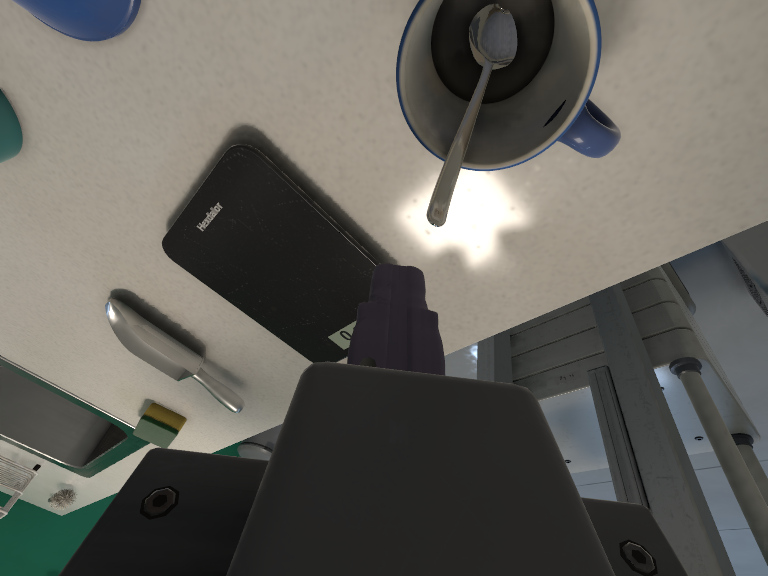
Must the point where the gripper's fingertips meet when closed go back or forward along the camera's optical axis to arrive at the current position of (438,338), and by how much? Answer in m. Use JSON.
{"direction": "back", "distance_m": 0.053}

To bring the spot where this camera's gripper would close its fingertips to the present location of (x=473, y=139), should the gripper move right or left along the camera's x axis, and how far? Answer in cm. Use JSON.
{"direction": "right", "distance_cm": 4.1}

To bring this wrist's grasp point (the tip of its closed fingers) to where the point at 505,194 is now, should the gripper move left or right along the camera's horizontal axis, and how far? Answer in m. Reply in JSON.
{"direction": "right", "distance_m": 0.085}

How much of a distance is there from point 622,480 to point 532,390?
0.362 meters

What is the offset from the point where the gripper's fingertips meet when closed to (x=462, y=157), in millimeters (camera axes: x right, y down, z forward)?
(31, -58, 9)

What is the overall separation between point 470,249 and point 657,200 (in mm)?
134

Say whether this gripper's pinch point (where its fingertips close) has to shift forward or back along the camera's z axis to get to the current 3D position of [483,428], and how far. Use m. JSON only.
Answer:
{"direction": "back", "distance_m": 0.126}

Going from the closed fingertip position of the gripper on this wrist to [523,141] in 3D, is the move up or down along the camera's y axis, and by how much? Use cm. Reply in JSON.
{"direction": "up", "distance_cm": 6.7}

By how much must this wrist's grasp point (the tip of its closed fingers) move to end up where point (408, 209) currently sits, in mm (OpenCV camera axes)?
(14, -61, 142)

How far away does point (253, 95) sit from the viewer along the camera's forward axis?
27.5 centimetres

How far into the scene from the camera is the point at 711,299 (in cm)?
133.9

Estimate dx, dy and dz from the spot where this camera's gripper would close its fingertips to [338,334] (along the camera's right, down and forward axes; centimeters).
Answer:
(-5.4, 5.2, 23.6)

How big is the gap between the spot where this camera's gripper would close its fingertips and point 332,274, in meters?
0.189

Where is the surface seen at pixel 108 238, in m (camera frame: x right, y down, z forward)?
(-0.293, -0.053, 0.405)

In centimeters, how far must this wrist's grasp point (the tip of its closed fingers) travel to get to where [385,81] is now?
15.7

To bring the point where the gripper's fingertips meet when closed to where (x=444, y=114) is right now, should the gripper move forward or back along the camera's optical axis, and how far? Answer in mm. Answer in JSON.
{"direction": "forward", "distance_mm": 41}

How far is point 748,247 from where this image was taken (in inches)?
41.86

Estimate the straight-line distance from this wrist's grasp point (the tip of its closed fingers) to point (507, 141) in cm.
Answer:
9.3

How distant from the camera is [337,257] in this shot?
13.20 inches

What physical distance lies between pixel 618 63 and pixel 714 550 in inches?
22.91
